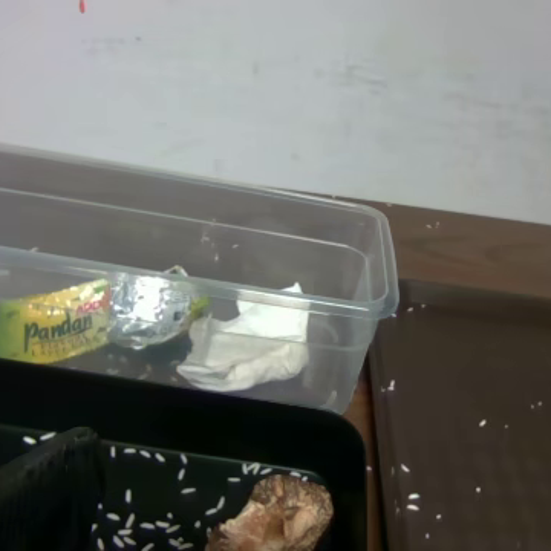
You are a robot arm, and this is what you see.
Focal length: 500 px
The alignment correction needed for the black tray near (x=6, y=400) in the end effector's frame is 177 millimetres to the left and 101 millimetres down.
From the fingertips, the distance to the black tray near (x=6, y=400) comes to 243 millimetres.
